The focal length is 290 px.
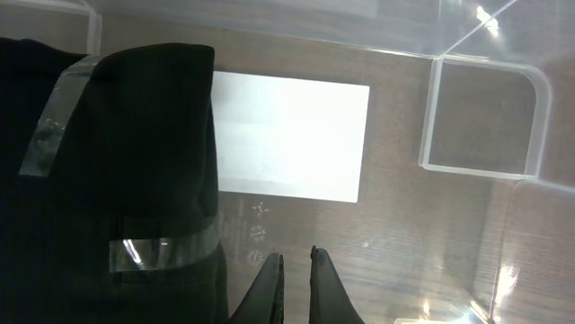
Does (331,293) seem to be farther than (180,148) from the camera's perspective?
No

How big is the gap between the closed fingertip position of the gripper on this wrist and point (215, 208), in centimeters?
5.9

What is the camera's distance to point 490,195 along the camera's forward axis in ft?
0.62

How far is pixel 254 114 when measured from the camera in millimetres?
175

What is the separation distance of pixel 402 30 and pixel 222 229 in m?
0.16

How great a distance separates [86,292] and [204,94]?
96 mm

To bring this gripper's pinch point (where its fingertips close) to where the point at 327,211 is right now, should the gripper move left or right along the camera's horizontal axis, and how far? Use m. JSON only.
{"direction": "right", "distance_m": 0.027}

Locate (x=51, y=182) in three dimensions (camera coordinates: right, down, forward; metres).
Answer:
(-0.094, 0.009, 0.117)

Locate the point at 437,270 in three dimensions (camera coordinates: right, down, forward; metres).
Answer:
(0.099, 0.071, 0.189)

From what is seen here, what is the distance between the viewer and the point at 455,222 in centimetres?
18.8

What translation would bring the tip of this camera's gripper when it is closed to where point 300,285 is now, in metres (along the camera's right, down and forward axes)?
(0.010, 0.044, 0.090)

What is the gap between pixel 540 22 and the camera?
183 millimetres

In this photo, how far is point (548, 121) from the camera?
0.613 ft

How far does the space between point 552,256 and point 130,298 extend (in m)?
0.25

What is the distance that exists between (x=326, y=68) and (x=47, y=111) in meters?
0.14

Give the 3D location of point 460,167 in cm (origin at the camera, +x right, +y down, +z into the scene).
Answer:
(11.2, 0.4, 18.4)

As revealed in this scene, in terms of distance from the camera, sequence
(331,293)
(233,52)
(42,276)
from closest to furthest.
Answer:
(331,293) < (42,276) < (233,52)

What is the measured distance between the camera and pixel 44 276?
11.3 centimetres

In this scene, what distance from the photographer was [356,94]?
0.18 metres

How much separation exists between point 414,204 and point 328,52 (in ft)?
0.36

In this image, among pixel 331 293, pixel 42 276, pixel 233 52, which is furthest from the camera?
pixel 233 52

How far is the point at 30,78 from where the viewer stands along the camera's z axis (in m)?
0.13

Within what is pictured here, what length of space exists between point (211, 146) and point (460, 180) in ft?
0.51

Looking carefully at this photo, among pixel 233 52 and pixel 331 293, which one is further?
pixel 233 52

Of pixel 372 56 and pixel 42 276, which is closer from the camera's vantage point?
pixel 42 276

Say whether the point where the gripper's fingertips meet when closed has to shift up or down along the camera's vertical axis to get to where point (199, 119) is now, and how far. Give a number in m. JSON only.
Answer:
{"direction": "up", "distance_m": 0.054}

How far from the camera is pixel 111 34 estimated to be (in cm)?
17.0
